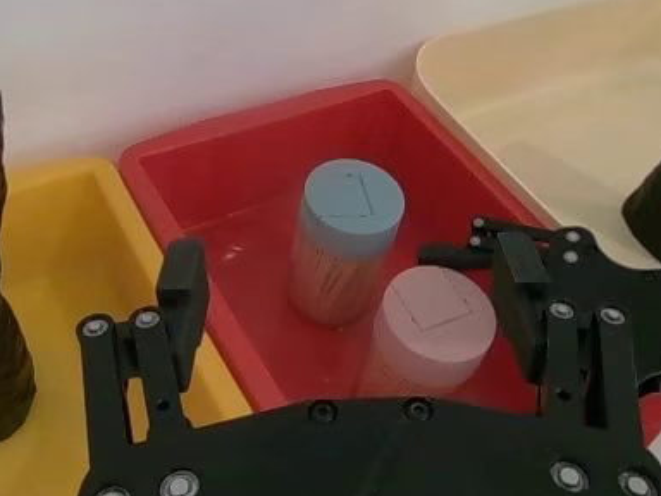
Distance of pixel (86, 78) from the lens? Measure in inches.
12.9 in
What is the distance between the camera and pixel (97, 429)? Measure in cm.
13.6 cm
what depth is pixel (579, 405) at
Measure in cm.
13.9 cm
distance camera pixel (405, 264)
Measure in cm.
42.3 cm
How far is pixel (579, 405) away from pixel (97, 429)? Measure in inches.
3.8 in
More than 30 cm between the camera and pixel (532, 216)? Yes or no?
yes
